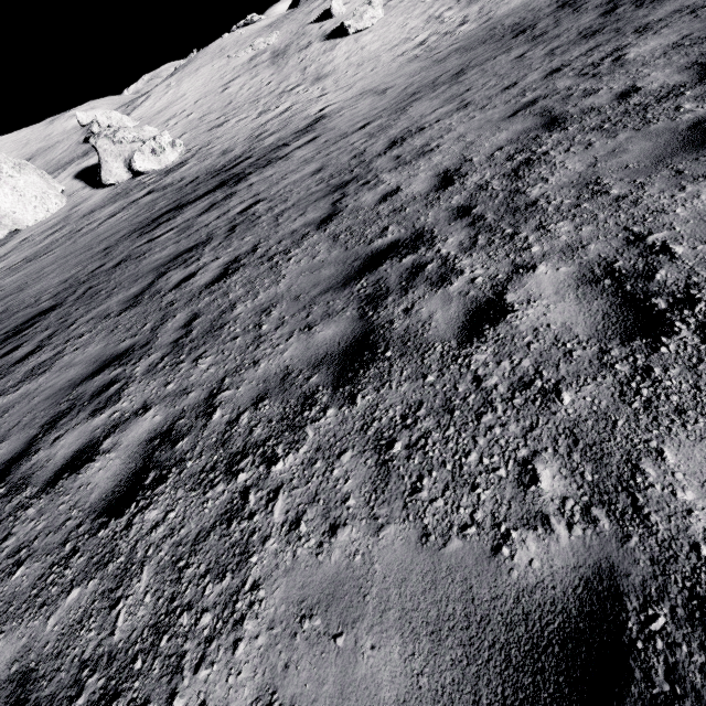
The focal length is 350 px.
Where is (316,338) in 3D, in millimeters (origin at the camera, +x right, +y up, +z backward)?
(-385, 155, -3680)

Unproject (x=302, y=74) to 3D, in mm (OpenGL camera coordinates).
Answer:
(-3990, 22143, -28062)

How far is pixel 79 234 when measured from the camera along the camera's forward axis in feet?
52.5

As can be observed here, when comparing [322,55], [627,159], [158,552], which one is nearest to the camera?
[158,552]

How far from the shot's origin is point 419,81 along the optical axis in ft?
51.0

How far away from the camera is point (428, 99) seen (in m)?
11.6

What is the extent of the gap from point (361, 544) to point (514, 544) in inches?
31.1

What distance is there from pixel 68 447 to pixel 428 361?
3839 millimetres

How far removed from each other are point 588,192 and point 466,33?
26907 mm

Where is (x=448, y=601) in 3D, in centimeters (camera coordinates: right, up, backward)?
(44, -115, -163)

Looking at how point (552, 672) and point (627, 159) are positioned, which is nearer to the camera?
point (552, 672)

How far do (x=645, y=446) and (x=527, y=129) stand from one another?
638 centimetres

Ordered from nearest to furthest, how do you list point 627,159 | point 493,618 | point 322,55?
point 493,618 < point 627,159 < point 322,55

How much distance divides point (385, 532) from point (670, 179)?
14.4ft

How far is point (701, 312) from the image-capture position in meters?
2.30

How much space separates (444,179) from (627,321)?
436cm

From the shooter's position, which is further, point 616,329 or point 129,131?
point 129,131

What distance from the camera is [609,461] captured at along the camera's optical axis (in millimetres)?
1835

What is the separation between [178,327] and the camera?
203 inches

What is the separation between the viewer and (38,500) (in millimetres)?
3244

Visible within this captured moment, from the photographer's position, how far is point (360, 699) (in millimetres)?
1489

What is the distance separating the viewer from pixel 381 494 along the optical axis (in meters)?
2.13

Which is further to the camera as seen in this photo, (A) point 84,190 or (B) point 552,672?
(A) point 84,190
